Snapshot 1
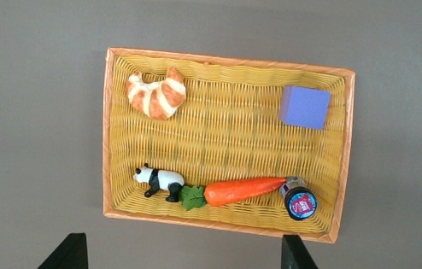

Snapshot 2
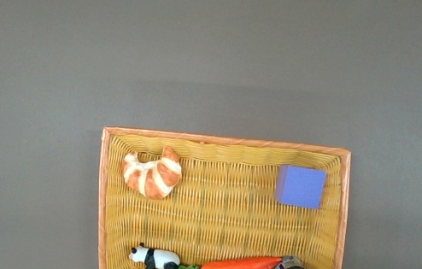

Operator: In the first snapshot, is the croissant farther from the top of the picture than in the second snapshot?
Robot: no
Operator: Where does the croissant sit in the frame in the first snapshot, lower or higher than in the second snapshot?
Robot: higher
